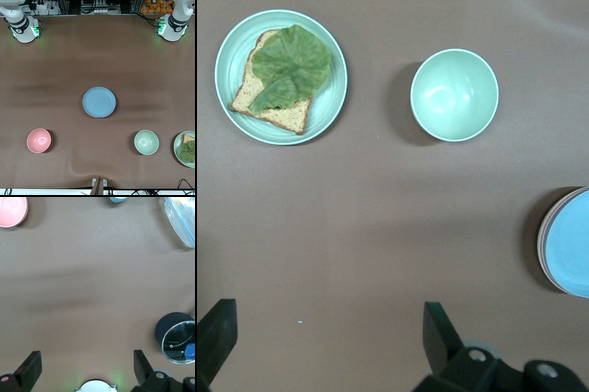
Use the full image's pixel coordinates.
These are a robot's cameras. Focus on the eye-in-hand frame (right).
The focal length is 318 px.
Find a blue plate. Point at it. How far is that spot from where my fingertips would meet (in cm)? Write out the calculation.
Where the fingertips would meet: pixel (330, 319), depth ≈ 16.4 cm
Blue plate: pixel (581, 243), depth ≈ 54.9 cm
Forward = object depth - fingertip depth = 54.9 - 16.4 = 38.5 cm
Right of the fingertips ≈ 41.4 cm
Down from the fingertips ≈ 1.4 cm
Total distance = sqrt(forward^2 + right^2 + down^2) = sqrt(38.5^2 + 41.4^2 + 1.4^2) = 56.6 cm
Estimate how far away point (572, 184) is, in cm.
55.2
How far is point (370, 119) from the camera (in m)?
0.516
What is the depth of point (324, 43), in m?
0.484
